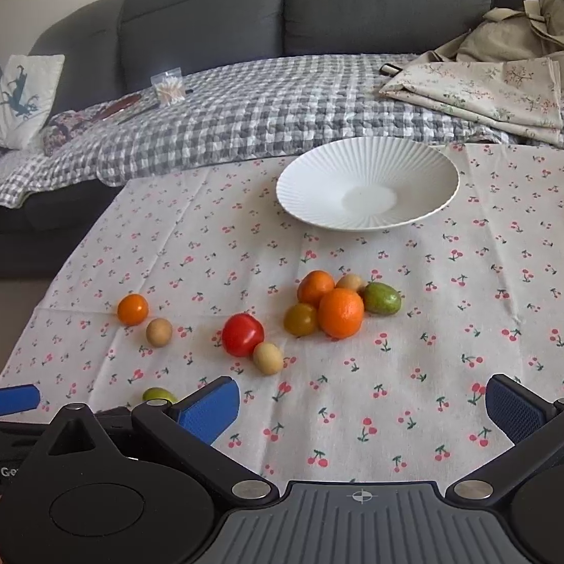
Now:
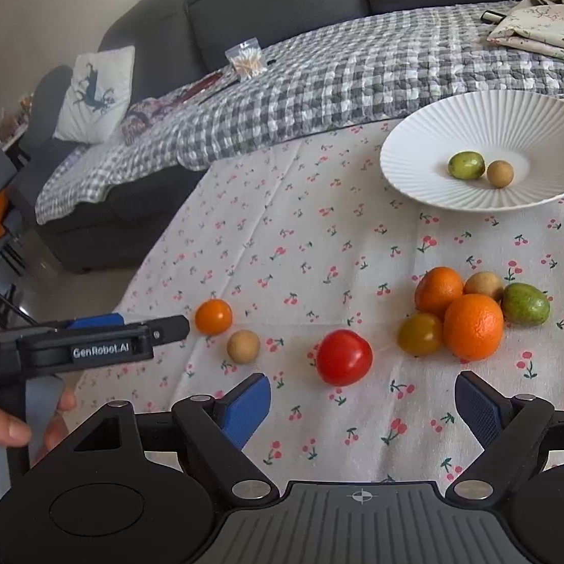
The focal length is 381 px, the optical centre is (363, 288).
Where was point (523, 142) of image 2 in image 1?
[394, 180]
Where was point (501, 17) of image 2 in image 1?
[397, 70]
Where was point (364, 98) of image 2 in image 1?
[267, 135]
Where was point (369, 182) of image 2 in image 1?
[265, 206]
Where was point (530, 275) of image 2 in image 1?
[388, 279]
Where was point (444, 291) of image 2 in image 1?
[320, 287]
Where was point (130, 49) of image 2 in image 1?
[61, 57]
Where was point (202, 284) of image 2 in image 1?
[120, 284]
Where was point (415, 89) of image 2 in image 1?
[311, 131]
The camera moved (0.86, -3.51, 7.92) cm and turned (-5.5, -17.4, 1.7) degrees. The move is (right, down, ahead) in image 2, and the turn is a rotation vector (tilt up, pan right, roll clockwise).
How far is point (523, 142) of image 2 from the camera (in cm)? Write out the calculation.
Same point in image 1: (394, 180)
Lens distortion: too large to triangulate
Estimated depth ≈ 34.2 cm
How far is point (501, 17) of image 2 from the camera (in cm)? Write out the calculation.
Same point in image 1: (397, 70)
Lens distortion: too large to triangulate
Estimated depth ≈ 51.4 cm
